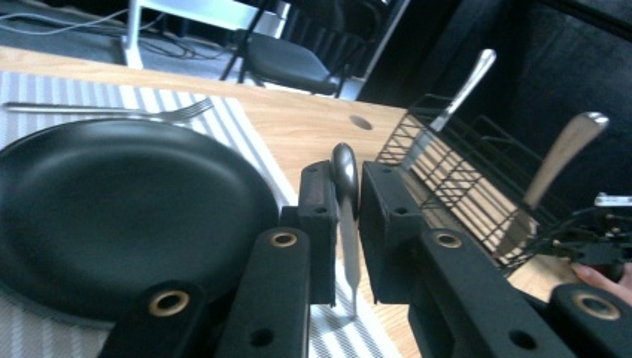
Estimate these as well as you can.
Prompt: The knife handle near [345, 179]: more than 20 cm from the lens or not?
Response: no

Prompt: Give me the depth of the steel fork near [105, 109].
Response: 34.8 cm or so.

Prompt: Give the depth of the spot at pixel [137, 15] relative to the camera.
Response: Roughly 154.8 cm.

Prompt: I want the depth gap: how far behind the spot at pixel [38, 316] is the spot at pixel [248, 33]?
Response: 89.4 cm farther.

